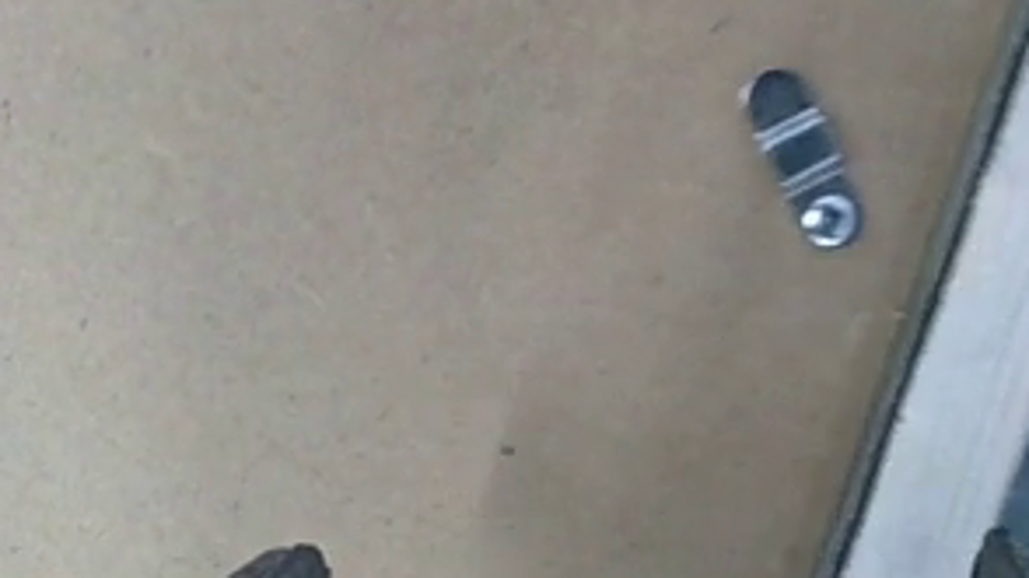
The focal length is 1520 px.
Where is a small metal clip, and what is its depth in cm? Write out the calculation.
Location: (785, 113)
Opposite edges: (767, 75), (848, 243)
Apparent size = √((848 − 767)² + (243 − 75)²) = 187 px
Physical size ≈ 2.3 cm
Depth = focal length × physical size / apparent size = 1520 × 2.3 / 187 = 18.7 cm
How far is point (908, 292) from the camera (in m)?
0.188
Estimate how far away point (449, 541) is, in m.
0.196
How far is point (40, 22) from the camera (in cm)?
18.1
